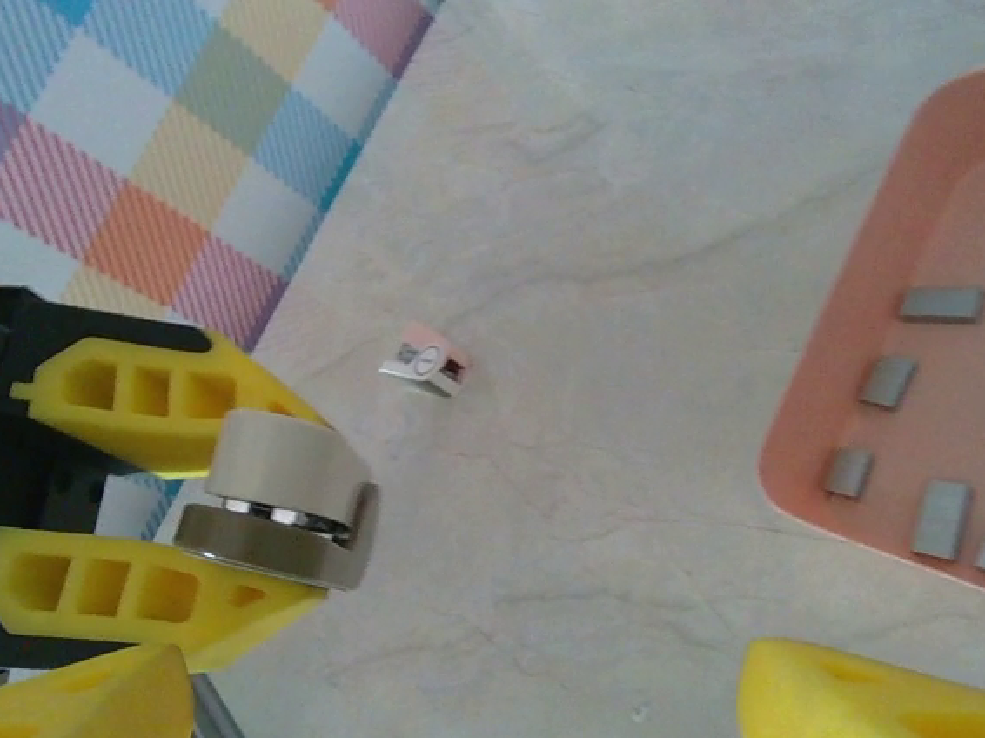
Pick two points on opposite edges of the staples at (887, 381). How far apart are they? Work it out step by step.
Real span ≈ 2.1 cm
Opposite edges: (876, 406), (899, 357)
Span in pixels = √((899 - 876)² + (406 - 357)²) = 54 px
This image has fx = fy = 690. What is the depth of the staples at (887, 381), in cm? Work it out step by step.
Distance from the camera = focal length × real span / span in pixels = 690 × 2.1 / 54 = 26.8 cm
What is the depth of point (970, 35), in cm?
29.8
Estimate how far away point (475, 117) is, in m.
0.563
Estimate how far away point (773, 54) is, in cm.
37.1
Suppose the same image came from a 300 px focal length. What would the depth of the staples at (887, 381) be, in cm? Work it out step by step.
Distance from the camera = focal length × real span / span in pixels = 300 × 2.1 / 54 = 11.7 cm
